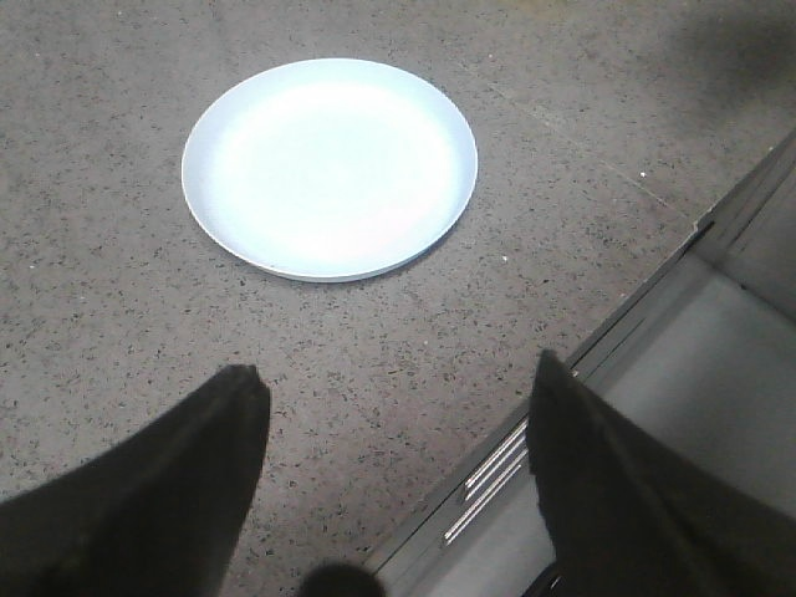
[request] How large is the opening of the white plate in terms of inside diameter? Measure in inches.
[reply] Approximately 7 in.
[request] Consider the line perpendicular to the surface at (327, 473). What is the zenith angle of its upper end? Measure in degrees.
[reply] Approximately 0°.
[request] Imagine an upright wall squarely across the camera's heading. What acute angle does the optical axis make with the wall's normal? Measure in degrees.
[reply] Approximately 59°.
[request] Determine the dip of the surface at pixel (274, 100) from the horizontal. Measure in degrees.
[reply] Approximately 30°.
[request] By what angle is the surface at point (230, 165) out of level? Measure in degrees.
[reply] Approximately 15°.
